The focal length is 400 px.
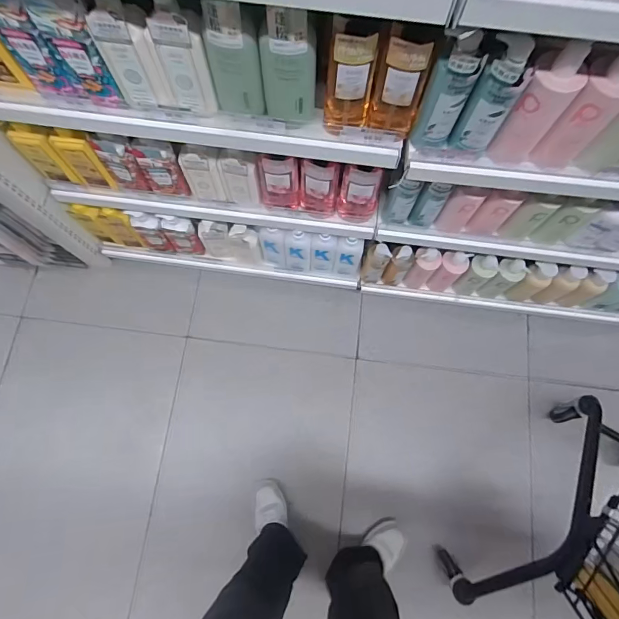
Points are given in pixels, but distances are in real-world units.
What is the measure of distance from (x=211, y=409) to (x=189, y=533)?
39.2cm

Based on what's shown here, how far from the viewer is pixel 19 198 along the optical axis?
3.439ft

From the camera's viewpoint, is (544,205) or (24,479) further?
(24,479)

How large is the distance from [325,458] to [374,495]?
20.2cm

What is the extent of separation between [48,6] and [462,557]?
181.7 centimetres

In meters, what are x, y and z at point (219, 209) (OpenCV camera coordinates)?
(-0.251, -0.280, 1.129)

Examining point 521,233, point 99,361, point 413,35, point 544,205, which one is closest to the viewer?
point 413,35

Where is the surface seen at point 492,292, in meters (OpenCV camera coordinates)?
(0.600, -0.057, 1.321)

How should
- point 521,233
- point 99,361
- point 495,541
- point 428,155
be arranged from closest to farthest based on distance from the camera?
point 428,155 < point 521,233 < point 495,541 < point 99,361

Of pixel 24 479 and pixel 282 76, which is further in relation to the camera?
pixel 24 479

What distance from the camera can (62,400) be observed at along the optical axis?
5.228 feet

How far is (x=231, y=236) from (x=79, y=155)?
0.42 metres

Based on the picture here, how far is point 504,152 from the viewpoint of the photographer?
0.75 metres

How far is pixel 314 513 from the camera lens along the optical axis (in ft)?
4.26

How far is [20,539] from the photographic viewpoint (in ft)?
4.87

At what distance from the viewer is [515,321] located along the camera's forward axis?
146.9cm

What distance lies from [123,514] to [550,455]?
165.6cm

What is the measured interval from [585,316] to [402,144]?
3.546ft

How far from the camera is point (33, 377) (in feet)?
5.04

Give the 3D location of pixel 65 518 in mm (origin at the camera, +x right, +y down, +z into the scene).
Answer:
(-959, 822, 1579)

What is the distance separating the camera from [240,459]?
4.401 feet

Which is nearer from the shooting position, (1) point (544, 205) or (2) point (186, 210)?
(1) point (544, 205)

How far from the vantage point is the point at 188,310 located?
150.8 cm
